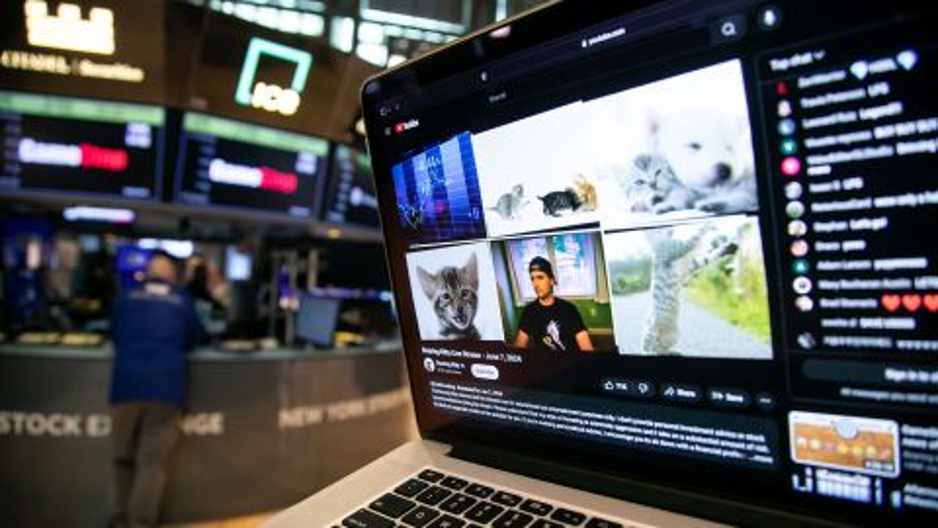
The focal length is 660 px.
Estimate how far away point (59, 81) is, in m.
3.396
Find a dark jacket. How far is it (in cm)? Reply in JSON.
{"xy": [153, 343], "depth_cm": 382.6}
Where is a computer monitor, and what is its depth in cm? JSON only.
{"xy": [249, 167], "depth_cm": 422.9}
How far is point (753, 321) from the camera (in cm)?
89.7
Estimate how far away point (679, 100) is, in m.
0.930
